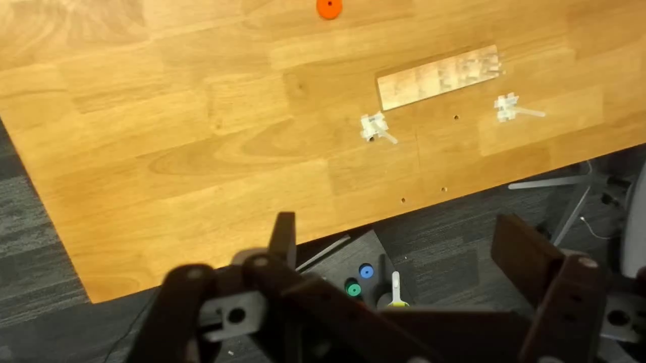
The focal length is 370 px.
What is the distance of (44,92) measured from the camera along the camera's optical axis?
51.4 centimetres

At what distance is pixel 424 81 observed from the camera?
620mm

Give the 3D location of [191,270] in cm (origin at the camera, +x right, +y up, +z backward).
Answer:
(-3.8, -2.5, -10.7)

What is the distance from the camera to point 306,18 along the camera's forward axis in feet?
1.829

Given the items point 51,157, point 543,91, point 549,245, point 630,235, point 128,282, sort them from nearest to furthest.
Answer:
point 549,245, point 51,157, point 128,282, point 543,91, point 630,235

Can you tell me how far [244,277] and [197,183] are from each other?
513mm

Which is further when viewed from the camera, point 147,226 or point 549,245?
point 147,226

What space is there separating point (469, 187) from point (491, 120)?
128 millimetres

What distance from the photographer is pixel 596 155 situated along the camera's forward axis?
73.1cm

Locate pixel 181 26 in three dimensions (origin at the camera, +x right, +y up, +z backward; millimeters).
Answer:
(-203, 225, -527)

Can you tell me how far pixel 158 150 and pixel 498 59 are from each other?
1.909ft

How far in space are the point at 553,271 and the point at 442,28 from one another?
573 mm

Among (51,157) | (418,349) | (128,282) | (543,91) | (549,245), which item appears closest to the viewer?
(418,349)

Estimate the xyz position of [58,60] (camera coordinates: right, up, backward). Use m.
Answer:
(-0.364, 0.169, -0.508)

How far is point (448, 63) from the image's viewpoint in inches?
24.38

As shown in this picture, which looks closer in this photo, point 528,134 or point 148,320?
point 148,320

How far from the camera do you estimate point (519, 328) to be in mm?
90

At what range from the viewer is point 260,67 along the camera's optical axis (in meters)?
0.564

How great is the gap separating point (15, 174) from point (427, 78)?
1.271m

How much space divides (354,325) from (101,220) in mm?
608

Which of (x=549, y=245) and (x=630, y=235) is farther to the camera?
(x=630, y=235)

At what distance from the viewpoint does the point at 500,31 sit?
2.051 feet

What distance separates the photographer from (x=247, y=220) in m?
0.626
